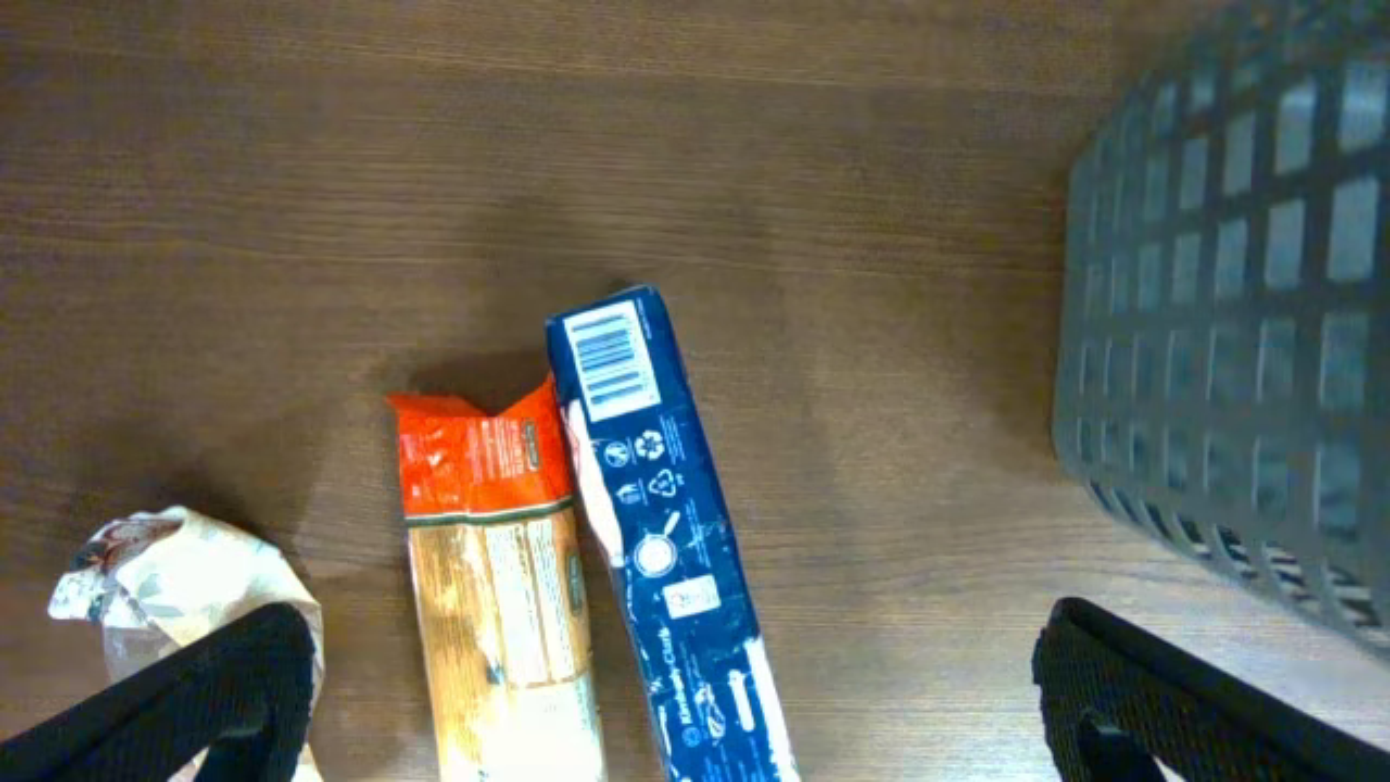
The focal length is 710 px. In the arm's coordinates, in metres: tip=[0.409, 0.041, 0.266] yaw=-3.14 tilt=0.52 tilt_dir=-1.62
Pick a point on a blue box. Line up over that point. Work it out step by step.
Blue box: pixel (643, 465)
Going straight down, the gripper lands at: (679, 504)
Gap right in the image ≈ -0.015 m
Gap up in the image ≈ 0.016 m
Image right, in the arm's axes = (cos(yaw), sin(yaw)) = (cos(-3.14), sin(-3.14)) = (-1.000, -0.002)
Image up, in the arm's axes = (-sin(yaw), cos(yaw)) = (0.002, -1.000)
Move = gap right × image right + gap up × image up = -0.015 × (-1.000, -0.002) + 0.016 × (0.002, -1.000) = (0.015, -0.016) m
Target = tip + move = (0.409, 0.041) + (0.015, -0.016) = (0.424, 0.025) m
Distance to move = √(0.015² + (-0.016)²) = 0.022 m
Lined up already (within 0.02 m)? 0.022 ≥ 0.02, so no
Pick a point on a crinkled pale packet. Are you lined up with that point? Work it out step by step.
Crinkled pale packet: pixel (170, 574)
Going straight down, the gripper lands at: (679, 504)
Gap right in the image ≈ -0.220 m
Gap up in the image ≈ -0.034 m
Image right, in the arm's axes = (cos(yaw), sin(yaw)) = (cos(-3.14), sin(-3.14)) = (-1.000, -0.002)
Image up, in the arm's axes = (-sin(yaw), cos(yaw)) = (0.002, -1.000)
Move = gap right × image right + gap up × image up = -0.220 × (-1.000, -0.002) + (-0.034) × (0.002, -1.000) = (0.220, 0.034) m
Target = tip + move = (0.409, 0.041) + (0.220, 0.034) = (0.629, 0.075) m
Distance to move = √(0.220² + 0.034²) = 0.223 m
Lined up (within 0.02 m)? 0.223 ≥ 0.02, so no
